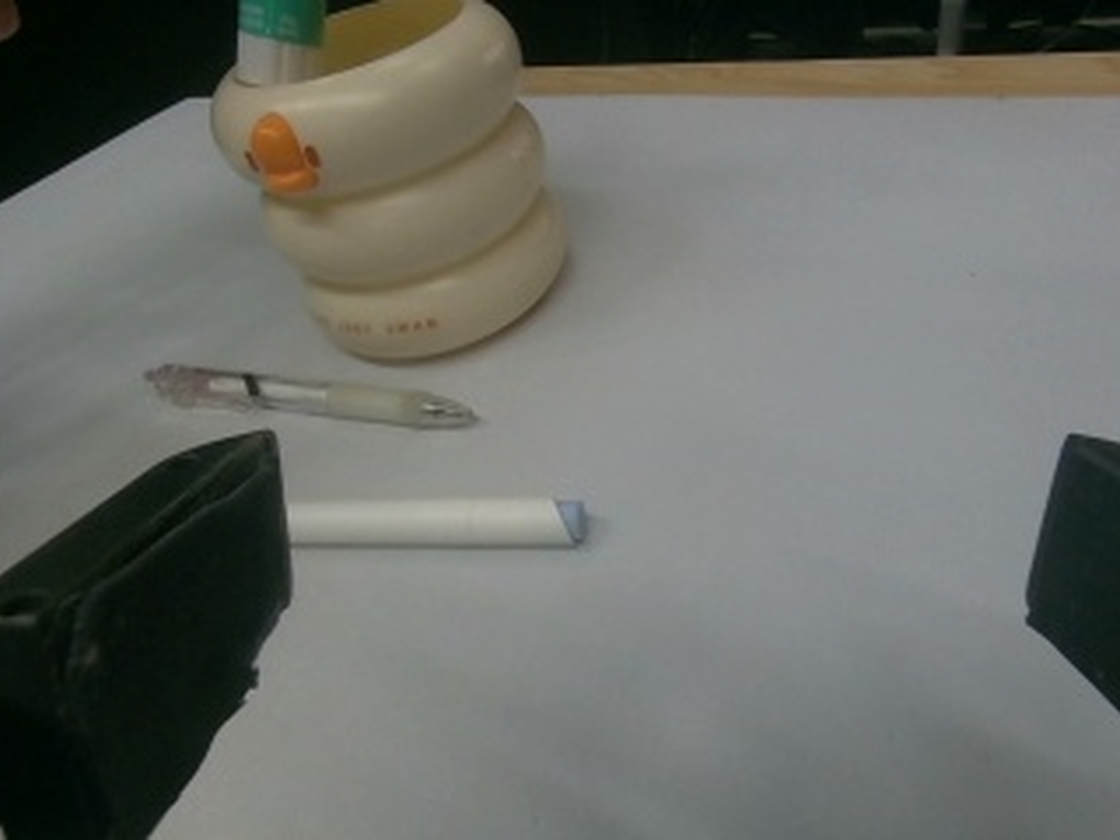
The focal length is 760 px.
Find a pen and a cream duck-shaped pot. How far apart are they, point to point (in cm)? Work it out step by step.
Pen: at (190, 386), depth ≈ 29.4 cm
Cream duck-shaped pot: at (386, 148), depth ≈ 21.8 cm
Offset across the image ≈ 11.5 cm
Depth offset = 29.4 − 21.8 = 7.6 cm
Distance = √(offset across the image² + depth offset²) = √(11.5² + 7.6²) = 13.8 cm
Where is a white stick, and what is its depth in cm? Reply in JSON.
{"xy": [442, 523], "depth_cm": 20.5}
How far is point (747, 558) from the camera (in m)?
0.187
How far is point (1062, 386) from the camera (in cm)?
20.4
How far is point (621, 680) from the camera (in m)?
0.172
